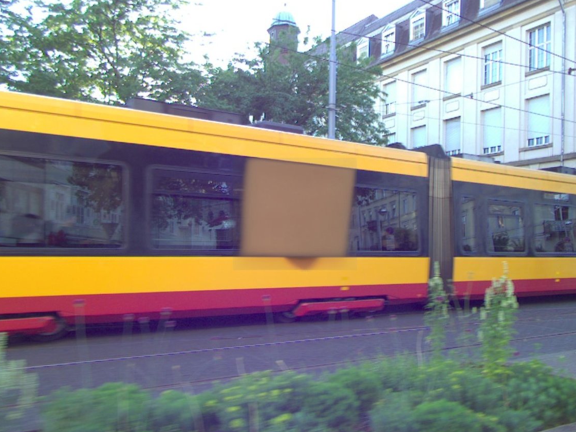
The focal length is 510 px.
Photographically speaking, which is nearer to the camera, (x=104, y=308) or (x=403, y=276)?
(x=104, y=308)

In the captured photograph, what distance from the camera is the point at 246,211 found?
27.4 ft

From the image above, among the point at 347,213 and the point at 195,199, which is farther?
the point at 195,199

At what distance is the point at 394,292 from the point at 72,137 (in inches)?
306

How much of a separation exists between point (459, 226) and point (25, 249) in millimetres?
8618

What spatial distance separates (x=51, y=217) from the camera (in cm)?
698

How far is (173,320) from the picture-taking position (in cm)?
815

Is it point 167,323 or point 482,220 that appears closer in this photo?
point 167,323

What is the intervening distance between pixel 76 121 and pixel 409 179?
20.8ft

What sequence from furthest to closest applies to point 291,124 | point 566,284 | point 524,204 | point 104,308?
1. point 566,284
2. point 524,204
3. point 291,124
4. point 104,308

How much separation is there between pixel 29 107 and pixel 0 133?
0.50m

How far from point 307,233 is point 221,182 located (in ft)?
5.86

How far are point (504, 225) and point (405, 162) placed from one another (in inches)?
214

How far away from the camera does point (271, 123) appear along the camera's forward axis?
8.66 m

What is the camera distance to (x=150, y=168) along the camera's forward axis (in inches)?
291

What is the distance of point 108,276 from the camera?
7050mm

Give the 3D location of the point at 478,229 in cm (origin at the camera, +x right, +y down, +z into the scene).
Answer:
(431, 30, 1167)

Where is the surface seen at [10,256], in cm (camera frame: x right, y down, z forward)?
(-361, 50, 641)

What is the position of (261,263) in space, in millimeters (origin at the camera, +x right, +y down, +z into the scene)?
(-459, 766, 8429)

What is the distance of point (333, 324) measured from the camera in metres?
8.64

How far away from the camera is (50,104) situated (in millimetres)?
6781

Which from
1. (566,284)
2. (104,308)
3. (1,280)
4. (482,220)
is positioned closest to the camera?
(1,280)

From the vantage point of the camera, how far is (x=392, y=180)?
10.0 m
